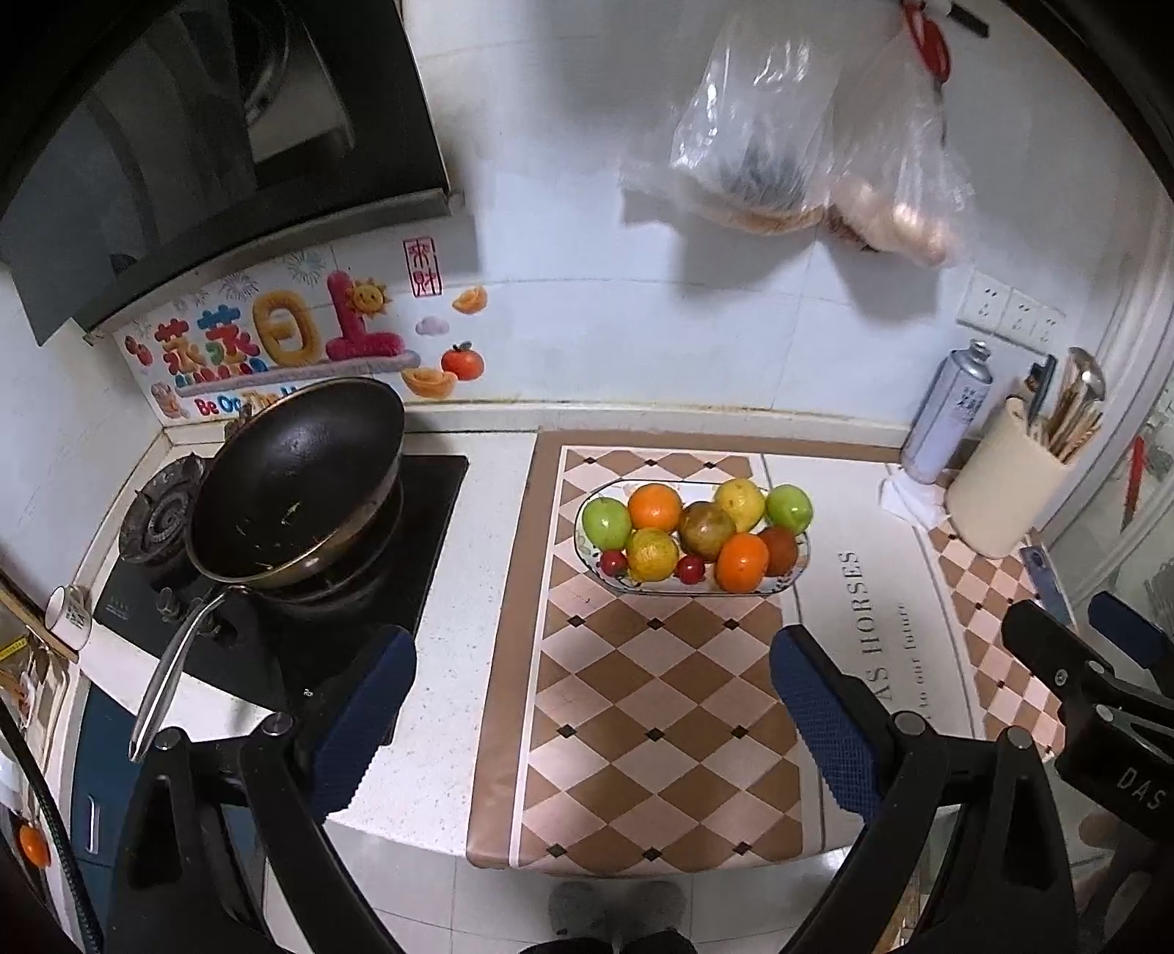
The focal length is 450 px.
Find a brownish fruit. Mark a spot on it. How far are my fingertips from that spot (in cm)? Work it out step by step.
Where the fingertips would meet: pixel (588, 615), depth: about 13.1 cm
Brownish fruit: pixel (703, 528), depth: about 46.1 cm
Ahead = object depth - fingertip depth = 46.1 - 13.1 = 33.0 cm
Right of the fingertips: about 11.9 cm
Down from the fingertips: about -0.4 cm
Straight-line distance = sqrt(ahead^2 + right^2 + down^2) = sqrt(33.0^2 + 11.9^2 + (-0.4)^2) = 35.1 cm
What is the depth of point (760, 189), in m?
0.295
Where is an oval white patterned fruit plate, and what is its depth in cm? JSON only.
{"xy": [588, 551], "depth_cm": 50.0}
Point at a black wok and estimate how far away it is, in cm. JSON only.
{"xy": [299, 481], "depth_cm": 51.2}
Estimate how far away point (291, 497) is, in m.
0.499
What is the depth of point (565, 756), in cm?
36.9
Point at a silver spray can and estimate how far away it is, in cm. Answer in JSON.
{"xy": [960, 389], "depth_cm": 45.6}
